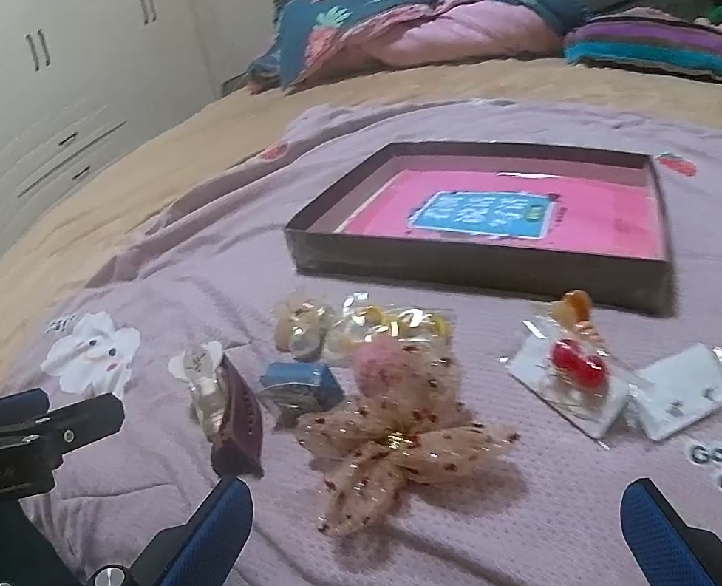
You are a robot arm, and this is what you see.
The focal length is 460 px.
Seen from the camera, the surface at column 440, row 414 lies at a depth of 21 centimetres.
The distance from the camera to the surface at column 349, row 109 is 80 centimetres.
The distance between the lens and the surface at column 202, row 309 is 38 centimetres.
The distance between the lens and the surface at column 247, row 51 is 254 centimetres.
From the lens, the surface at column 287, row 235 is about 39 centimetres away.
